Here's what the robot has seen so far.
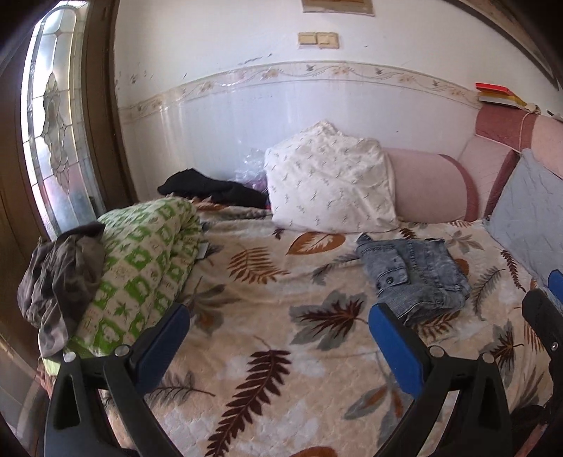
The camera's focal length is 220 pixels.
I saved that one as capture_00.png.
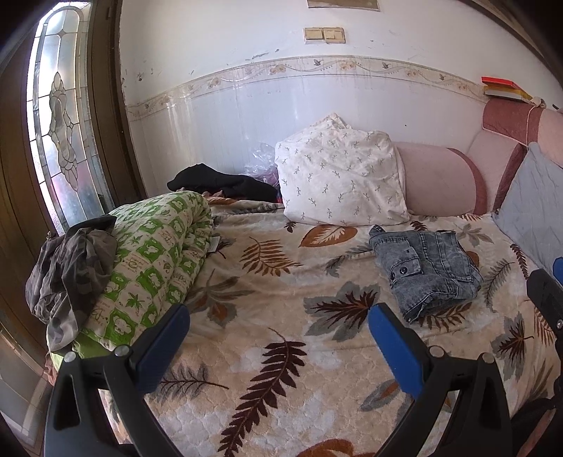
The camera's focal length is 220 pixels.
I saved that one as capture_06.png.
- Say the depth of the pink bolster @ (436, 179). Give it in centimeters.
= 57.4
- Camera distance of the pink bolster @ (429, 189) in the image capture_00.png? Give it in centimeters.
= 59.9
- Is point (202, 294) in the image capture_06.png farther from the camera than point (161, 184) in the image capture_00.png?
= no
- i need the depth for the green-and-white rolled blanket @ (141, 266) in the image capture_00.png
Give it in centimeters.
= 28.5
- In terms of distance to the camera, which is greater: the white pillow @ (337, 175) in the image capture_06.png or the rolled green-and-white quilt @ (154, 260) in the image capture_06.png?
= white pillow
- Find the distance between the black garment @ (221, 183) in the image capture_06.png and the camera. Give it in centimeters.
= 70.2
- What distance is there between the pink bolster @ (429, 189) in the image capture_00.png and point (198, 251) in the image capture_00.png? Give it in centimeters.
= 76.8
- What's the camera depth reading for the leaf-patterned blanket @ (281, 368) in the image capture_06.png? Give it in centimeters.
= 26.5
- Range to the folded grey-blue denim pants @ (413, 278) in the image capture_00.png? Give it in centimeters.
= 33.3
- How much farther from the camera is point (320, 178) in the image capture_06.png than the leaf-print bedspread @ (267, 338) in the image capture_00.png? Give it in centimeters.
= 24.6
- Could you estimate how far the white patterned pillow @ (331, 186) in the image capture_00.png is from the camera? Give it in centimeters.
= 56.3
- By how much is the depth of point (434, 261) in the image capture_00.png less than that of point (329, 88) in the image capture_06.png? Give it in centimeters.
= 34.1
